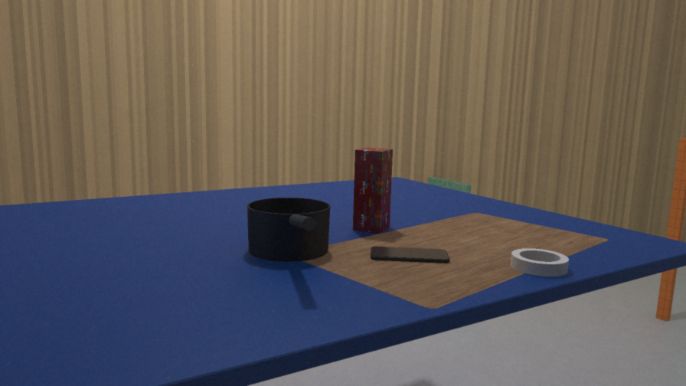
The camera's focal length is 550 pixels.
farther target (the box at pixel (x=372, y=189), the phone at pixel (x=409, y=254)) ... box
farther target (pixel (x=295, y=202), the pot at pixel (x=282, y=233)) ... pixel (x=295, y=202)
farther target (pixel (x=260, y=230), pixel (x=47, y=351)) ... pixel (x=260, y=230)
